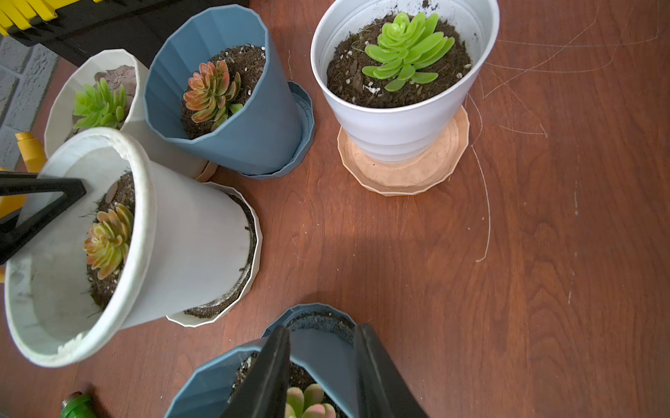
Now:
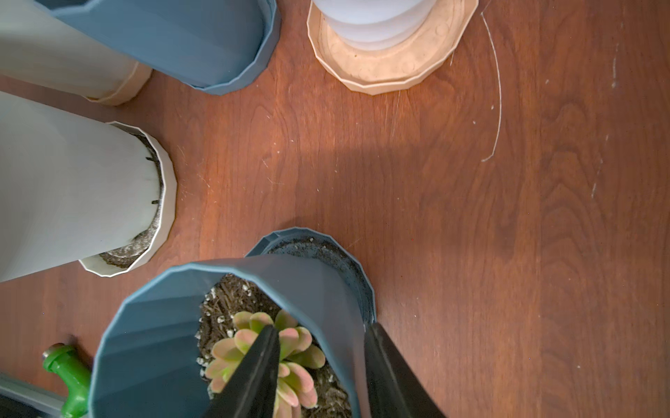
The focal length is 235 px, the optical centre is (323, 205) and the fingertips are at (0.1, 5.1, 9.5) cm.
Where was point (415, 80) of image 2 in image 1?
[421, 190]
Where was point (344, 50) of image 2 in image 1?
[365, 159]
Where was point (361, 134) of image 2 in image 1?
[376, 226]
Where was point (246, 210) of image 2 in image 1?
[273, 279]
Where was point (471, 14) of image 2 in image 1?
[465, 147]
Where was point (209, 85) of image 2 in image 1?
[256, 174]
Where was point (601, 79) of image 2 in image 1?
[567, 207]
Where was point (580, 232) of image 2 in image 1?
[562, 334]
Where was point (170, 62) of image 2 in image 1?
[234, 160]
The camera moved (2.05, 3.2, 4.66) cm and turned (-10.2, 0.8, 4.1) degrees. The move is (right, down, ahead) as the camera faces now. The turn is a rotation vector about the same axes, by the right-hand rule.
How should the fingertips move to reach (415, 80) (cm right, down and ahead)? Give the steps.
Match in image 1: (421, 190)
Lens distortion: small, but non-square pixels can throw off triangulation
Depth ≈ 18.7 cm
Right of the camera ≈ 7.4 cm
Down from the camera ≈ -9.3 cm
From the fingertips = (right, down, depth) - fingertips = (7.4, -9.3, 18.7) - (0.1, 5.1, 9.5) = (7.3, -14.4, 9.2) cm
Between the fingers? no
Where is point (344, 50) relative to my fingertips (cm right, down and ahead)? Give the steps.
Match in image 1: (365, 159)
Lens distortion: small, but non-square pixels can throw off triangulation
Depth ≈ 21.4 cm
Right of the camera ≈ 2.0 cm
Down from the camera ≈ -13.2 cm
From the fingertips = (right, down, depth) - fingertips = (2.0, -13.2, 21.4) - (0.1, 5.1, 9.5) = (1.9, -18.3, 11.9) cm
Between the fingers? no
